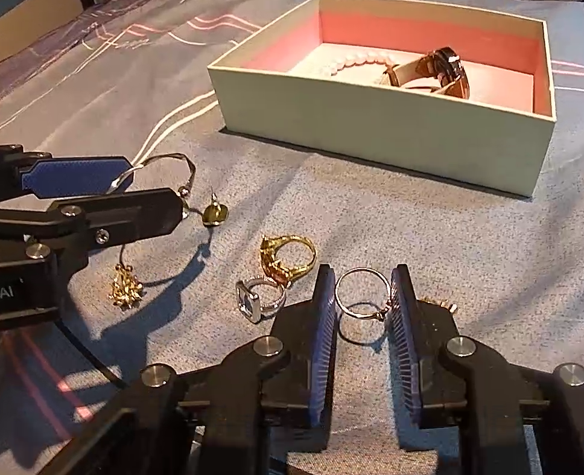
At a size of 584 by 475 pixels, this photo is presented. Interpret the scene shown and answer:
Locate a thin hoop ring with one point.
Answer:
(359, 288)

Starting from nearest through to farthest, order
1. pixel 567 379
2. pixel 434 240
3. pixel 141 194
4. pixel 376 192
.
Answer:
pixel 567 379, pixel 141 194, pixel 434 240, pixel 376 192

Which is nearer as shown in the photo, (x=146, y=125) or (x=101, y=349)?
(x=101, y=349)

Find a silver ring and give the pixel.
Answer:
(256, 300)

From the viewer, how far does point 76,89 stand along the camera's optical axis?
36.0cm

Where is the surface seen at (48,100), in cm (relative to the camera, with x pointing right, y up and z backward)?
(-30.9, 14.8, -36.4)

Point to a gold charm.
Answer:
(443, 303)

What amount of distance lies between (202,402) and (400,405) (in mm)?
74

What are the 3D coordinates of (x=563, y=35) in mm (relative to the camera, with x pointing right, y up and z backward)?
(261, 192, -250)

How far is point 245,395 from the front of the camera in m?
0.070

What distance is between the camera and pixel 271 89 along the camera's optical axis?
0.196 m

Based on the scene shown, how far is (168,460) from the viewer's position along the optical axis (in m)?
0.060

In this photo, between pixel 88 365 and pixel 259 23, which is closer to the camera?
pixel 88 365

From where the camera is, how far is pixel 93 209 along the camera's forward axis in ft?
0.367

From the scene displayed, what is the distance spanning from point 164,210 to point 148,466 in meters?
0.097

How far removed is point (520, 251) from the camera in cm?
13.8

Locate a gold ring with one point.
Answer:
[289, 258]

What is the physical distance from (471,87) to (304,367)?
23.8 centimetres

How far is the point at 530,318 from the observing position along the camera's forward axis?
0.117 meters

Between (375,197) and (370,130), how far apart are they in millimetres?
35

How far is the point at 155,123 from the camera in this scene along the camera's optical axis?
255 mm
